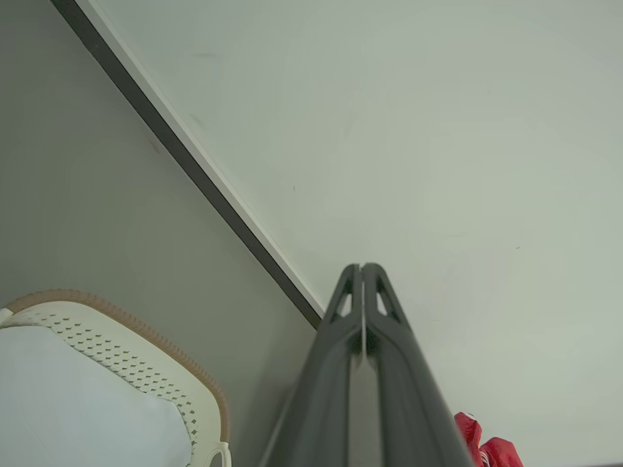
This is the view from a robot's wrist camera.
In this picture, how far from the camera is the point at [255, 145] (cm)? 68
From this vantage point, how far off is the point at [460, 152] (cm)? 60
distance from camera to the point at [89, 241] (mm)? 534
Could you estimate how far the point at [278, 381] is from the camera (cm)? 79
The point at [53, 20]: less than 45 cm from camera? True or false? false
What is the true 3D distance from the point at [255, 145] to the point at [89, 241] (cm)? 33
